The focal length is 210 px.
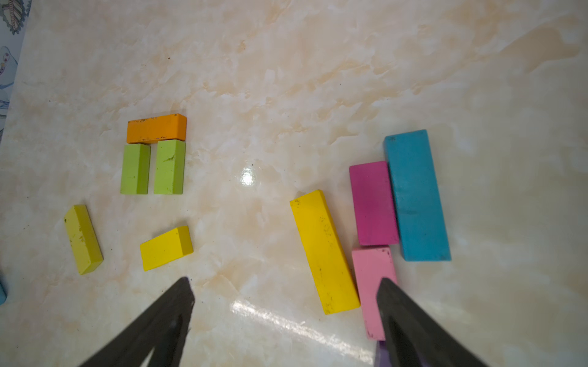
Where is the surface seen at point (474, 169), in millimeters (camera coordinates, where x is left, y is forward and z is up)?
(-143, 157, 6)

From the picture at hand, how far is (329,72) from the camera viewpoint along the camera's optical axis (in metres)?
0.205

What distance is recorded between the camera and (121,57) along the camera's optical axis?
32.0 centimetres

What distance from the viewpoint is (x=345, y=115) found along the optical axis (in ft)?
0.640

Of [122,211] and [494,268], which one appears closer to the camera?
[494,268]

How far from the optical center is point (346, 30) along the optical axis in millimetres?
204

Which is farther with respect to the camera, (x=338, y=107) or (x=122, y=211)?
(x=122, y=211)

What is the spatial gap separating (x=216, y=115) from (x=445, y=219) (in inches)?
9.67

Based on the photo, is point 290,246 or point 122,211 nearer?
point 290,246

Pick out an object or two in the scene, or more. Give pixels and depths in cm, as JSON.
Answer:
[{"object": "teal brick", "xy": [416, 197], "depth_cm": 15.4}, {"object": "long yellow brick", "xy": [324, 251], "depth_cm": 17.2}, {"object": "pale pink brick", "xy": [372, 279], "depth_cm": 15.7}, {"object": "magenta brick", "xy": [372, 203], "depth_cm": 16.3}]

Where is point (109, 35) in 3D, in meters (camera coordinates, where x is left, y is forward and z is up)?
(0.293, 0.337, 0.218)

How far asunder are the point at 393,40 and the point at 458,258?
0.180 metres

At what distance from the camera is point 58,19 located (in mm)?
401

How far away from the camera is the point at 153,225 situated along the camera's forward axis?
10.16 inches

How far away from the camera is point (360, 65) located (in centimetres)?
19.6

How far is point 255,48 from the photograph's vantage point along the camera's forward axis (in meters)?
0.238

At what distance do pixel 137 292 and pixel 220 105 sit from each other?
238 millimetres

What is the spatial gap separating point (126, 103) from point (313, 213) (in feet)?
1.035
